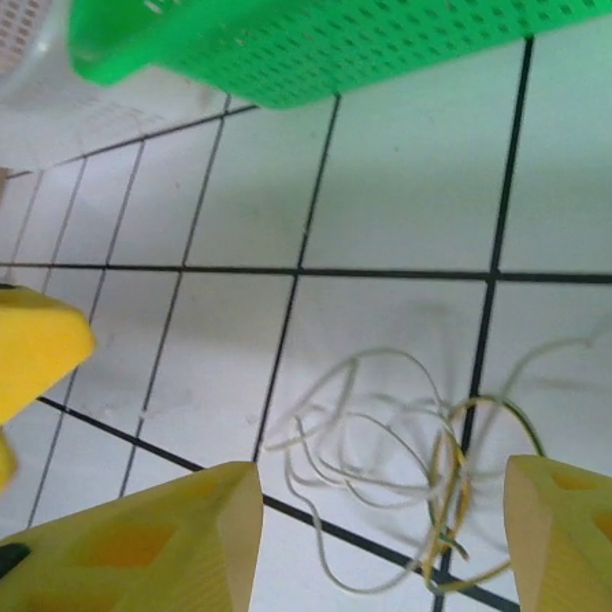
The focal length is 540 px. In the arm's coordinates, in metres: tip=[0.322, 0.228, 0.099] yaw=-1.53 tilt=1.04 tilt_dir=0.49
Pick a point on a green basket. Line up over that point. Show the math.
Green basket: pixel (284, 30)
Spot straight below the gripper: (560, 502)
Error right in the image ≈ -0.049 m
Error up in the image ≈ 0.161 m
Image right, in the arm's axes = (cos(yaw), sin(yaw)) = (cos(-1.53), sin(-1.53)) = (0.041, -0.999)
Image up, in the arm's axes = (-sin(yaw), cos(yaw)) = (0.999, 0.041)
Move = error right × image right + error up × image up = -0.049 × (0.041, -0.999) + 0.161 × (0.999, 0.041) = (0.159, 0.056) m
Target = tip + move = (0.322, 0.228) + (0.159, 0.056) = (0.481, 0.284) m
Distance to move = √(0.159² + 0.056²) = 0.169 m
Lined up before the move (within 0.02 m)? 0.169 ≥ 0.02, so no
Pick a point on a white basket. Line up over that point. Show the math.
White basket: pixel (10, 104)
Spot straight below the gripper: (560, 502)
Error right in the image ≈ -0.236 m
Error up in the image ≈ 0.212 m
Image right, in the arm's axes = (cos(yaw), sin(yaw)) = (cos(-1.53), sin(-1.53)) = (0.041, -0.999)
Image up, in the arm's axes = (-sin(yaw), cos(yaw)) = (0.999, 0.041)
Move = error right × image right + error up × image up = -0.236 × (0.041, -0.999) + 0.212 × (0.999, 0.041) = (0.202, 0.244) m
Target = tip + move = (0.322, 0.228) + (0.202, 0.244) = (0.524, 0.472) m
Distance to move = √(0.202² + 0.244²) = 0.317 m
Lined up before the move (within 0.02 m)? 0.317 ≥ 0.02, so no
